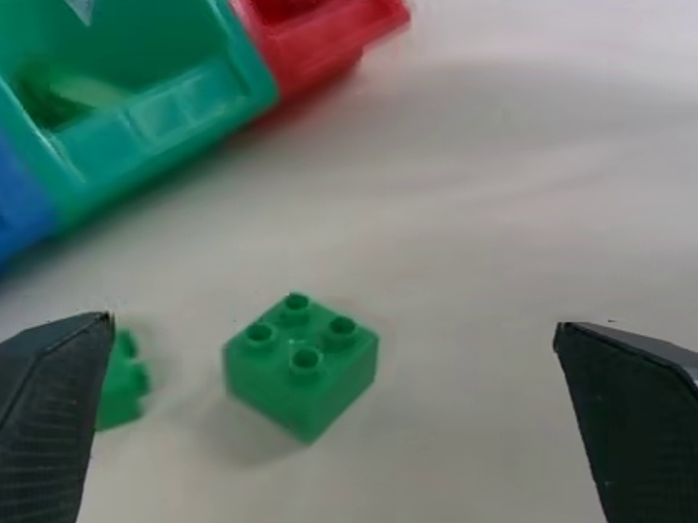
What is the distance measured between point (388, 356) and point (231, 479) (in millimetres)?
63

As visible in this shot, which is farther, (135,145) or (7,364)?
(135,145)

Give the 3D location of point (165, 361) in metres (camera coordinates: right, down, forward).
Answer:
(-0.058, 0.031, 0.200)

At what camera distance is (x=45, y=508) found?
0.069 meters

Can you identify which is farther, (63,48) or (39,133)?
(63,48)

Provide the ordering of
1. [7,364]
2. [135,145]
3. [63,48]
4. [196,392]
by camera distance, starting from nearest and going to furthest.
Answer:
[7,364] < [196,392] < [135,145] < [63,48]

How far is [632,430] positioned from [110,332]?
0.243ft

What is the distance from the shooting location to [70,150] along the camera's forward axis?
0.219 metres

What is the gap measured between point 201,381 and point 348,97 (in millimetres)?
211

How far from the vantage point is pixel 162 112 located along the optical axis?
0.248m

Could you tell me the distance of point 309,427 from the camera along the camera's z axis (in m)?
0.173

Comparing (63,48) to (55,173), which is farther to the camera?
(63,48)

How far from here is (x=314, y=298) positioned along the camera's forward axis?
22.3cm

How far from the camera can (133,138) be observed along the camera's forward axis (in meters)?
0.237

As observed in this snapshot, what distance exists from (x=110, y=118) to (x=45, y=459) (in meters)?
0.186

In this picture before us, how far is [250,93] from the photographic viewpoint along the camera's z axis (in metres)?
0.277

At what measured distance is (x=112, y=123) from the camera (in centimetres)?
23.3

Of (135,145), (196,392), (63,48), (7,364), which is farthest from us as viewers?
(63,48)

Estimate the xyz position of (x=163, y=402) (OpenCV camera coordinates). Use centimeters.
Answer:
(-5.5, 4.2, 18.7)

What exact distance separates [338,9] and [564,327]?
0.872ft

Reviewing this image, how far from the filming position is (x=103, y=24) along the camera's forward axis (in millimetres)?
314

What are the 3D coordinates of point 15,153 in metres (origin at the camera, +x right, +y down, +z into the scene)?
(-0.108, -0.035, 0.205)

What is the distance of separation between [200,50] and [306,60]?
4.9 cm
